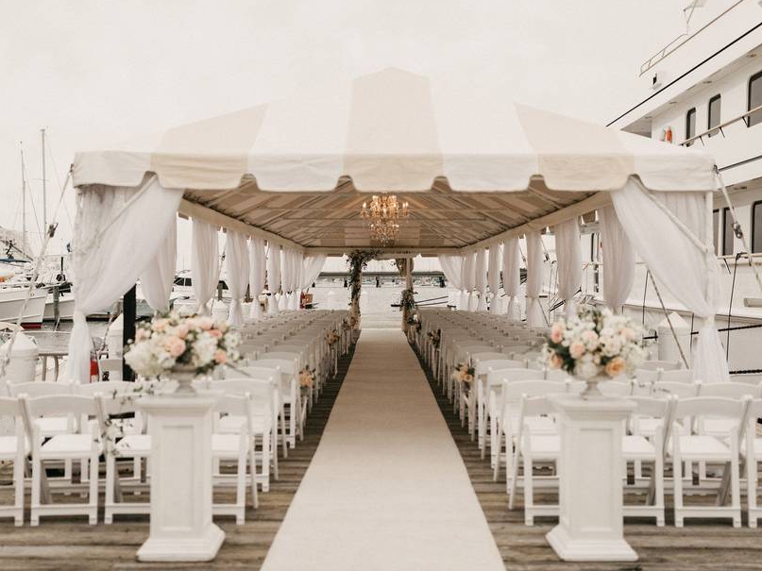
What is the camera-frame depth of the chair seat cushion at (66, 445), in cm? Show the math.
Edges: (40, 449), (99, 449)
True size across the view ≈ 40.5 cm
Apparent size = 99 − 40 = 59 px
Focal length ≈ 690 px
Depth = focal length × true size ÷ apparent size = 690 × 40.5 ÷ 59 = 473.6 cm
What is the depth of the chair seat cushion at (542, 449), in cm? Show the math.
Edges: (521, 449), (559, 449)
True size across the view ≈ 26.1 cm
Apparent size = 559 − 521 = 38 px
Depth = focal length × true size ÷ apparent size = 690 × 26.1 ÷ 38 = 473.9 cm
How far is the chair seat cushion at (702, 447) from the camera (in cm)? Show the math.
Edges: (677, 448), (734, 449)
True size across the view ≈ 39.8 cm
Apparent size = √((734 − 677)² + (449 − 448)²) = 57 px
Depth = focal length × true size ÷ apparent size = 690 × 39.8 ÷ 57 = 481.8 cm
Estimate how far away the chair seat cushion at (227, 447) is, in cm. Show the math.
Edges: (212, 451), (244, 451)
True size across the view ≈ 22.2 cm
Apparent size = 244 − 212 = 32 px
Depth = focal length × true size ÷ apparent size = 690 × 22.2 ÷ 32 = 478.7 cm
